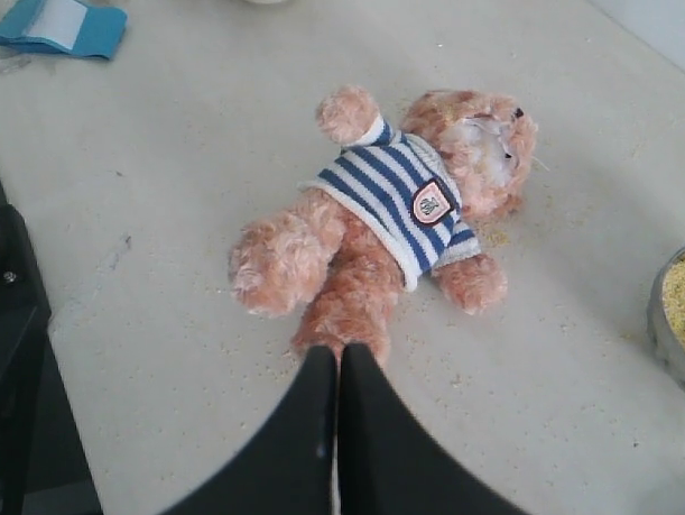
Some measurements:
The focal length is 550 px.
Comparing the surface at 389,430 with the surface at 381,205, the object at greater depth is the surface at 381,205.
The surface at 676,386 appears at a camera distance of 17 inches.
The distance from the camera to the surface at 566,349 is 18 inches.
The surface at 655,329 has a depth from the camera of 16 inches.
